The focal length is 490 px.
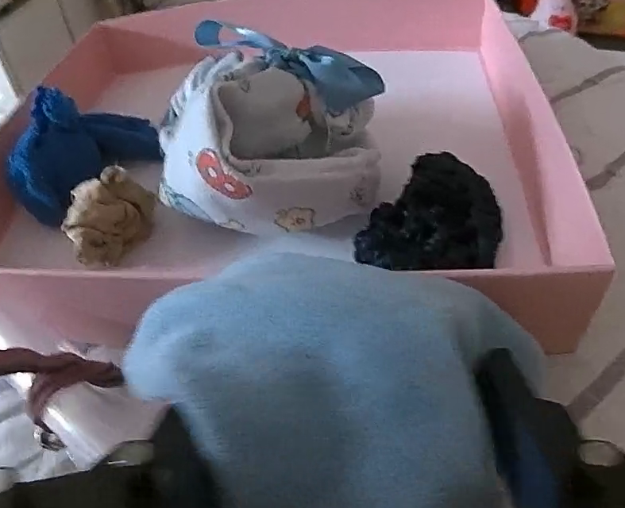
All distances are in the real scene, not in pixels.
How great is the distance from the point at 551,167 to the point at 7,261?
0.278m

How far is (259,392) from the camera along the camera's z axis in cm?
9.1

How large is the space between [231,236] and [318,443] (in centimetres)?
14.4

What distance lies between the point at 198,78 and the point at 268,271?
0.405 ft

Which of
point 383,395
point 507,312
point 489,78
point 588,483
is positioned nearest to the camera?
point 588,483

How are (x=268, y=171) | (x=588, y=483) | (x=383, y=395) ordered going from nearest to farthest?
(x=588, y=483)
(x=383, y=395)
(x=268, y=171)

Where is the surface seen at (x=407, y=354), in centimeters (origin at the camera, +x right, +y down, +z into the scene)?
(1.8, 2.0, 9.5)

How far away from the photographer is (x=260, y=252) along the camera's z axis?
21.1 cm

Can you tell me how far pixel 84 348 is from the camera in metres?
0.185

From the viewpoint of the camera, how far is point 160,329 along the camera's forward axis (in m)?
0.107

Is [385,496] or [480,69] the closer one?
[385,496]

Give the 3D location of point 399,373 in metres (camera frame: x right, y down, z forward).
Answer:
(0.016, 0.023, 0.092)

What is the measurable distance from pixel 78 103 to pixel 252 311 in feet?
0.981

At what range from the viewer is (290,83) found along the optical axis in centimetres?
18.1

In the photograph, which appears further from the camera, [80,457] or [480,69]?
[480,69]

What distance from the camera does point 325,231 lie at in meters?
0.207

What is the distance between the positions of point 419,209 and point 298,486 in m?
0.124

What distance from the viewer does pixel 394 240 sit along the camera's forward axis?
0.583 ft

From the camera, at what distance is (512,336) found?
4.62 inches

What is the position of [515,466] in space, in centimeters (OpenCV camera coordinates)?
(3.8, 4.2, 8.3)

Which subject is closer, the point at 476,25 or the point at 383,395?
the point at 383,395

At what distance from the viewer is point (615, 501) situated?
2.36 inches

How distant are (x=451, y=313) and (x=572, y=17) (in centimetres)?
116.8
